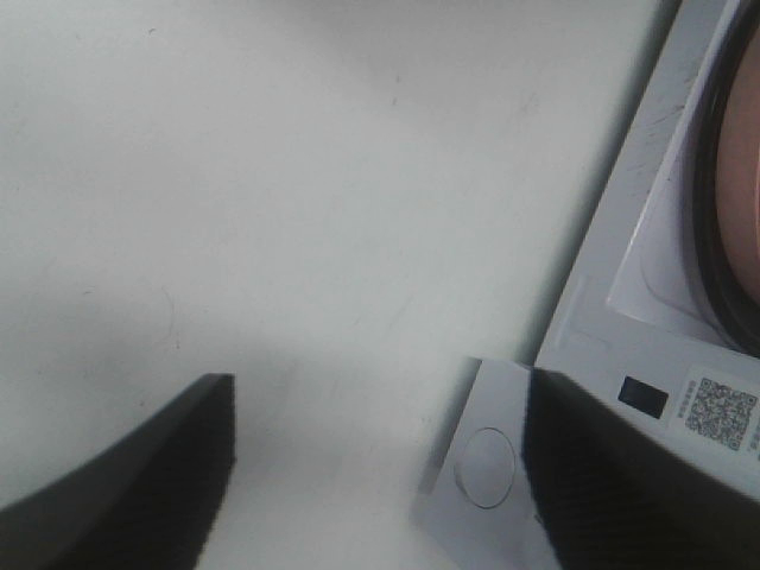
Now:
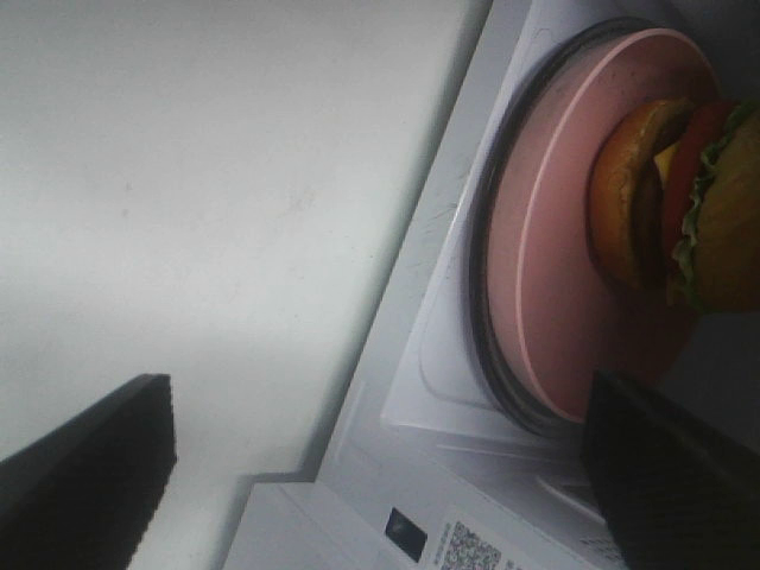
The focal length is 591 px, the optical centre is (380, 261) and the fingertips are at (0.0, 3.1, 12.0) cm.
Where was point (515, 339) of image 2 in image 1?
[751, 233]
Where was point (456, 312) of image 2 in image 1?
[675, 217]
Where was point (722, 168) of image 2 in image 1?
out of view
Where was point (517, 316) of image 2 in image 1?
[755, 210]
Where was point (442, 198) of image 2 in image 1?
[665, 103]
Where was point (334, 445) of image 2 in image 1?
[555, 331]
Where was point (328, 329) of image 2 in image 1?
[543, 233]
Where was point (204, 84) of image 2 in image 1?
out of view
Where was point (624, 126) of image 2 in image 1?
out of view
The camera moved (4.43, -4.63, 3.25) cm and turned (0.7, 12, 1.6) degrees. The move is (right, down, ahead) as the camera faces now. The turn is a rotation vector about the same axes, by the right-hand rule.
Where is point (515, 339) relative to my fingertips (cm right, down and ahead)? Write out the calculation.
Match in image 1: (751, 233)
Lens distortion: small
Without the rotation = (751, 233) rotated by (-0.7, -12, -1.6) degrees = (596, 235)
Shift in y = 235 − 339 = -104 px
Pixels from centre = 235 − 261 = -26 px
Depth = (focal length × move down − pixels from centre × move ahead) / shift = (591 × (-4.63) − (-26) × 3.25) / (-104) = (-2736.33 − (-84.5)) / (-104) = -2651.83 / (-104) = 25.5 cm
Right of the camera = (x − centre x) × depth / focal length = (515 − 380) × 25.5 / 591 = 5.8 cm
Down from the camera = (y − centre y) × depth / focal length = (339 − 261) × 25.5 / 591 = 3.4 cm
Offset = (right, down, depth) − fingertips = (5.8, 3.4, 25.5) − (0.0, 3.1, 12.0) = (5.8, 0.3, 13.5) cm
Is that point where the fingertips would close? no
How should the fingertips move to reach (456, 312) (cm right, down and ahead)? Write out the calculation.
Match in image 1: (675, 217)
Lens distortion: small
Without the rotation = (675, 217) rotated by (-0.7, -12, -1.6) degrees = (532, 221)
Shift in y = 221 − 312 = -91 px
Pixels from centre = 221 − 261 = -40 px
Depth = (focal length × move down − pixels from centre × move ahead) / shift = (591 × (-4.63) − (-40) × 3.25) / (-91) = (-2736.33 − (-130)) / (-91) = -2606.33 / (-91) = 28.6 cm
Right of the camera = (x − centre x) × depth / focal length = (456 − 380) × 28.6 / 591 = 3.7 cm
Down from the camera = (y − centre y) × depth / focal length = (312 − 261) × 28.6 / 591 = 2.5 cm
Offset = (right, down, depth) − fingertips = (3.7, 2.5, 28.6) − (0.0, 3.1, 12.0) = (3.7, -0.6, 16.6) cm
Is that point where the fingertips would close? no
